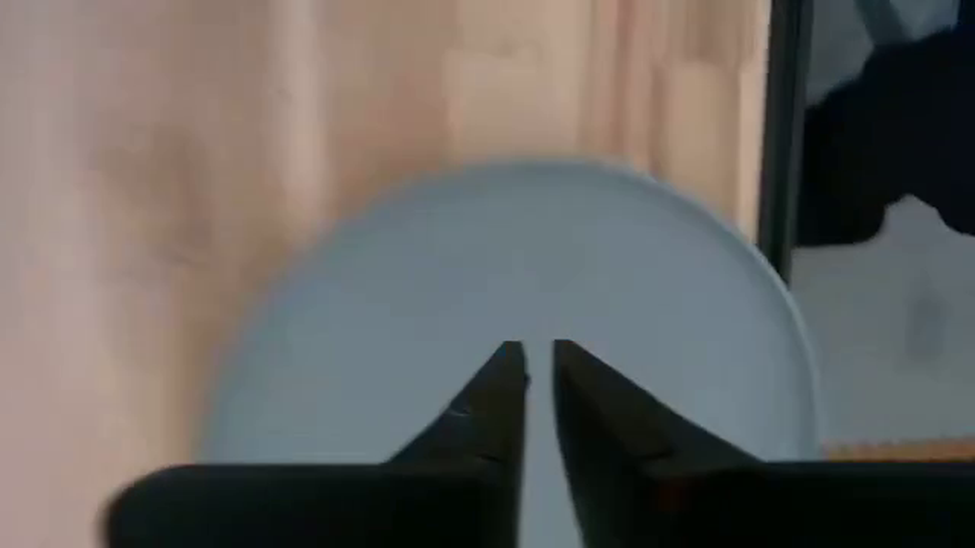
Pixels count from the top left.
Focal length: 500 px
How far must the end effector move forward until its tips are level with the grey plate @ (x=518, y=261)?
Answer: Projected onto the approach axis, the distance from the fingertips to the grey plate @ (x=518, y=261) comes to 3.9 in.
